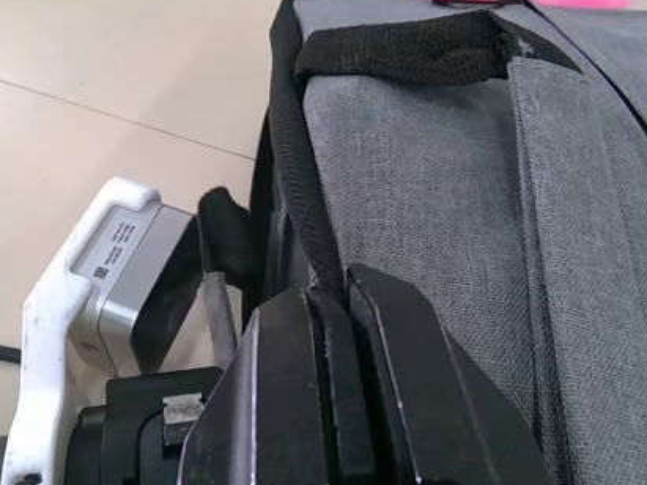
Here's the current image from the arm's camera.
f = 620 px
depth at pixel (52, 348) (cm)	12.8
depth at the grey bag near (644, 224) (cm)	12.3
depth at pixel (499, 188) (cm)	12.8
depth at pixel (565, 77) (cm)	14.0
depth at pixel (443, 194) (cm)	12.6
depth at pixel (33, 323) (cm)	13.3
